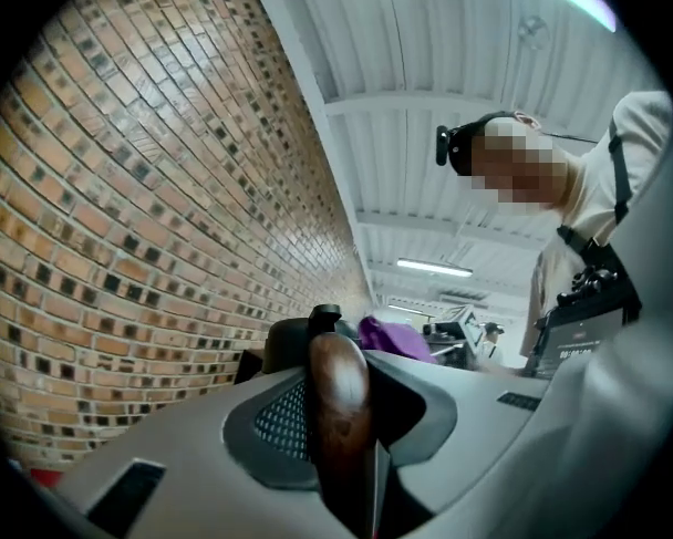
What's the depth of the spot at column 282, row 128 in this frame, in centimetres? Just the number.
72.1
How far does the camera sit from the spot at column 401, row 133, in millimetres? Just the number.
1222
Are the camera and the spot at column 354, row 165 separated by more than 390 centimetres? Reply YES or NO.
NO.
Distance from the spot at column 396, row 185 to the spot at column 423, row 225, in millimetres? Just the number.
716
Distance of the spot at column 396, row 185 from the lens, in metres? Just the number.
1.813
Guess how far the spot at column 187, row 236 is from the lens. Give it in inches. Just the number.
17.7
